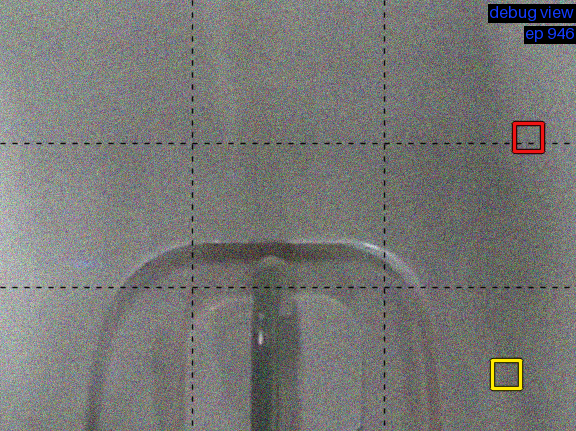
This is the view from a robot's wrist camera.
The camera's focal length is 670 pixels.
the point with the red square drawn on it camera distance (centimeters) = 21.6
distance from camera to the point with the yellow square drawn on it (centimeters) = 22.4
